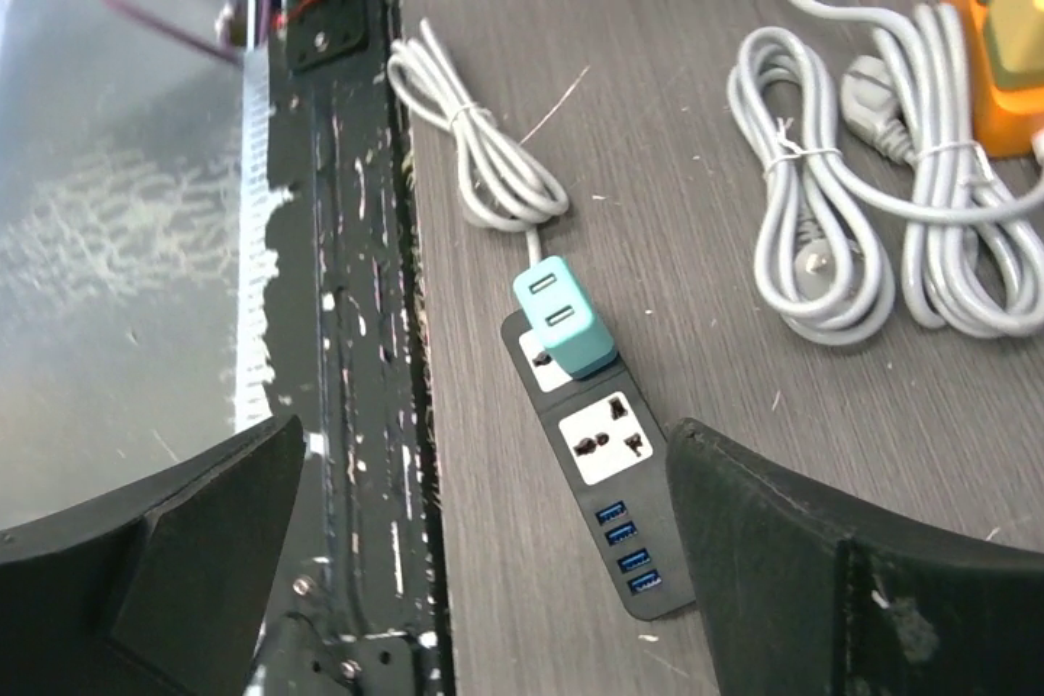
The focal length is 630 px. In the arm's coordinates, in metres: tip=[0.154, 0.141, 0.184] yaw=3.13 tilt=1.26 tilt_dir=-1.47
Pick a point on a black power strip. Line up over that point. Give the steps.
Black power strip: pixel (599, 424)
Going straight down, the gripper lands at: (591, 507)
Error right in the image: about 0.007 m
Error up in the image: about 0.037 m
Image right, in the arm's axes = (cos(yaw), sin(yaw)) = (cos(3.13), sin(3.13)) = (-1.000, 0.012)
Image up, in the arm's axes = (-sin(yaw), cos(yaw)) = (-0.012, -1.000)
Move = error right * image right + error up * image up = 0.007 * (-1.000, 0.012) + 0.037 * (-0.012, -1.000) = (-0.007, -0.037) m
New position = tip + move = (0.154, 0.141) + (-0.007, -0.037) = (0.147, 0.104) m
Distance to move = sqrt((-0.007)^2 + (-0.037)^2) = 0.038 m
Lined up to begin with (within 0.02 m)? 0.038 >= 0.02, so no
